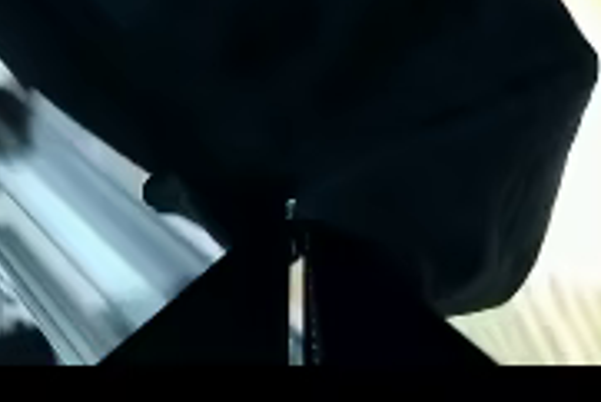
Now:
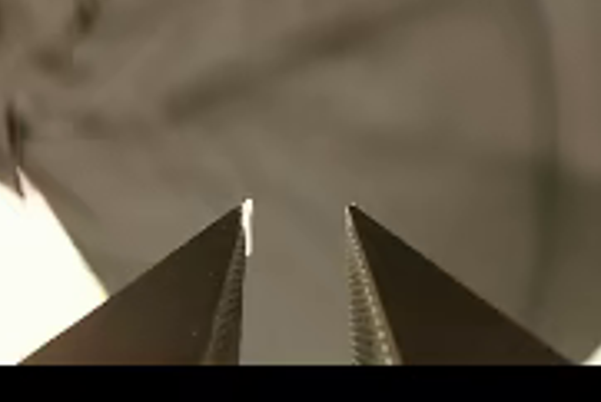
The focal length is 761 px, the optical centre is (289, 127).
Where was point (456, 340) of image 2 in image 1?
on the gripper
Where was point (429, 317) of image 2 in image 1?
on the gripper
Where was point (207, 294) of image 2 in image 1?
on the gripper
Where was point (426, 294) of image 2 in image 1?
on the gripper
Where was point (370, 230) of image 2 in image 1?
on the gripper
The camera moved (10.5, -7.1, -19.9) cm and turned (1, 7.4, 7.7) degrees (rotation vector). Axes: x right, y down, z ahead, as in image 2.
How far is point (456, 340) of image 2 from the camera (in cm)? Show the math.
Same point in image 1: it moves with the camera, so can't triangulate
Depth by eye ≈ 13.0 cm
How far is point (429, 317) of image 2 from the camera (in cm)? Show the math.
Same point in image 1: it moves with the camera, so can't triangulate
Depth by eye ≈ 13.7 cm
